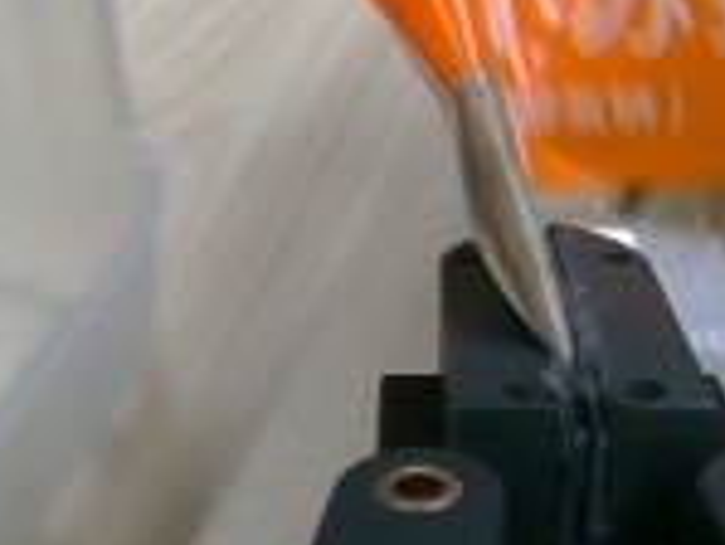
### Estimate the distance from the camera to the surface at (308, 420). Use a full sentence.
The distance between the lens and the surface at (308, 420) is 9.2 in.

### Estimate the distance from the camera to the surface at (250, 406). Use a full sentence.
The distance between the lens and the surface at (250, 406) is 9.2 in.

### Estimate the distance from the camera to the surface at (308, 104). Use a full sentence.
The distance between the lens and the surface at (308, 104) is 12.0 in.

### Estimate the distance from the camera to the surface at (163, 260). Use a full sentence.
The distance between the lens and the surface at (163, 260) is 10.4 in.

